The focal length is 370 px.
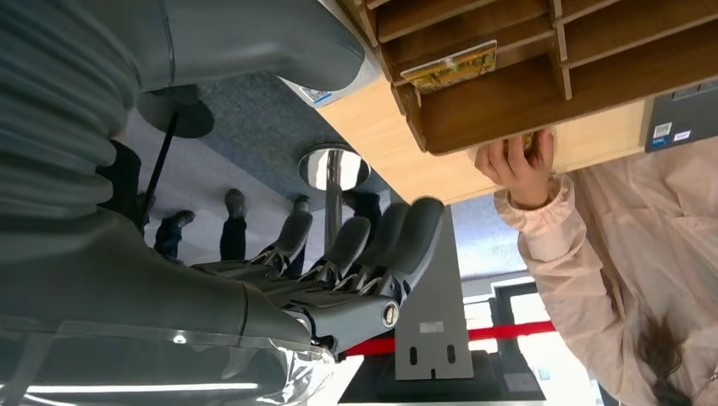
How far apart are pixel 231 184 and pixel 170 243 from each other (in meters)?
0.672

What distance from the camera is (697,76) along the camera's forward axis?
0.209 m

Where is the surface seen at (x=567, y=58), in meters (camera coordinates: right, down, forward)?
(0.128, -0.091, 0.221)

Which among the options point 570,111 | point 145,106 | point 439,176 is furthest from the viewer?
point 145,106

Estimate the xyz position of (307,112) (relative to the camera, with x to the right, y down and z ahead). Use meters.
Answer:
(-0.214, -0.404, 1.537)

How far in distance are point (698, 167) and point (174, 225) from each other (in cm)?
242.3

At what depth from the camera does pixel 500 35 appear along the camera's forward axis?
0.225 metres

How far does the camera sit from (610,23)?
216 millimetres

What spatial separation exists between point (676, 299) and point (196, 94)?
1520 millimetres

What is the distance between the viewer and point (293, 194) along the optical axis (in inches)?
83.69

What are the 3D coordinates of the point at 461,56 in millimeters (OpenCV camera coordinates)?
(64, -95, 227)

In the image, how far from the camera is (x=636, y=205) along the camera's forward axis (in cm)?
65.5

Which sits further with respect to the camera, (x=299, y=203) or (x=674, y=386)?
(x=299, y=203)

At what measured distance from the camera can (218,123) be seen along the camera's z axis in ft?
5.218

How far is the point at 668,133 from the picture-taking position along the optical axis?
1.471ft

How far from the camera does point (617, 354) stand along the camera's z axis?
62.9cm

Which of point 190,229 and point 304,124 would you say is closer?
point 304,124

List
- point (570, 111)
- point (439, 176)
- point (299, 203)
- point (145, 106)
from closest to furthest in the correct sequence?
point (570, 111) → point (439, 176) → point (145, 106) → point (299, 203)

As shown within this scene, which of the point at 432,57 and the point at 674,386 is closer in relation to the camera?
the point at 432,57

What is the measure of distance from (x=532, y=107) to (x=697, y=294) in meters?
0.581

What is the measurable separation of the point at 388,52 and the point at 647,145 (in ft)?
1.379

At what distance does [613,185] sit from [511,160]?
0.373m

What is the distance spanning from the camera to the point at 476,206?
236.3 centimetres
